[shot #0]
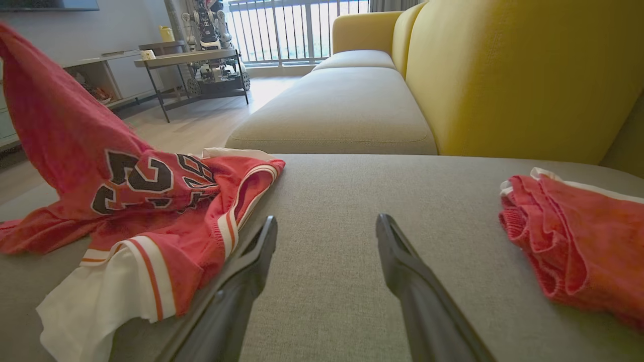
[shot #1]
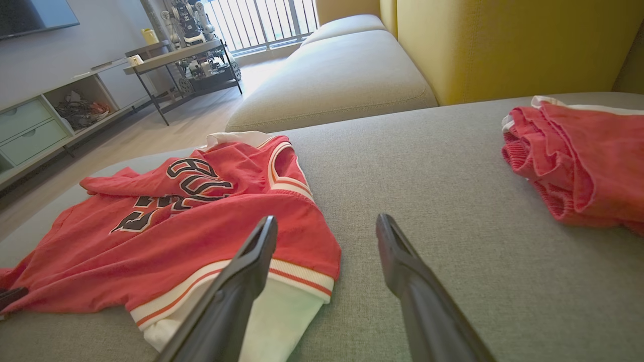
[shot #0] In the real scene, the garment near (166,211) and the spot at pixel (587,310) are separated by sixteen inches, point to point.
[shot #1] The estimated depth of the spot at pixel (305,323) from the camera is six inches.
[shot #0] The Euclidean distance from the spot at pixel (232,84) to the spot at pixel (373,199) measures one hundred thirteen inches.
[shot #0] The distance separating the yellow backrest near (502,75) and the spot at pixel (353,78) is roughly thirty inches.
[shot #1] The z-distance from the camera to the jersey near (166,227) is nine inches.
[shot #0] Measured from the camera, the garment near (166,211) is eleven inches away.
